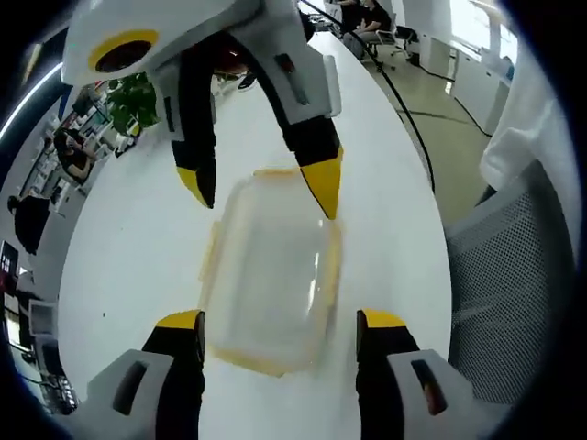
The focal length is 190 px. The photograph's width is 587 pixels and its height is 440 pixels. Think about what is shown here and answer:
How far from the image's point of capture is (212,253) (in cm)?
25.3

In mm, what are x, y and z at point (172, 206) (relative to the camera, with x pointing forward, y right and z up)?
(318, -220, 30)

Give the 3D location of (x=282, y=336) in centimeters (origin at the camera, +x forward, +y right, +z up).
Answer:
(18.6, -0.8, -12.4)

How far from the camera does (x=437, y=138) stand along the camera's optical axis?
1.214 m

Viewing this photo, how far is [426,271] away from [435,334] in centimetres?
7.6

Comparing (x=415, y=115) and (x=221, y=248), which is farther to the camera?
(x=415, y=115)

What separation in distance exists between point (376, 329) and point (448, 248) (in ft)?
0.628

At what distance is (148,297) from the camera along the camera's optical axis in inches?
9.65

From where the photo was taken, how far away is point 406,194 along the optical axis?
0.736 ft

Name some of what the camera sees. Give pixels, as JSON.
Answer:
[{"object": "white table", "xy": [119, 247]}, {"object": "clear plastic food container", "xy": [271, 275]}, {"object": "green plant", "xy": [133, 101]}, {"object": "grey mesh chair", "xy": [495, 275]}]

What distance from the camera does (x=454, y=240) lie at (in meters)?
0.182

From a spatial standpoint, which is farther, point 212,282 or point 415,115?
point 415,115

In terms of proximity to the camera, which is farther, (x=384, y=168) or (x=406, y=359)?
(x=384, y=168)

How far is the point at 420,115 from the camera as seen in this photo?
4.485ft

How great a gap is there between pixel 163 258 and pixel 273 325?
214 millimetres

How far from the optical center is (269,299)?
0.208 m

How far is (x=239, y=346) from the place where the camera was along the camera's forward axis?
0.189 m

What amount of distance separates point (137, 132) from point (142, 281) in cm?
58.6
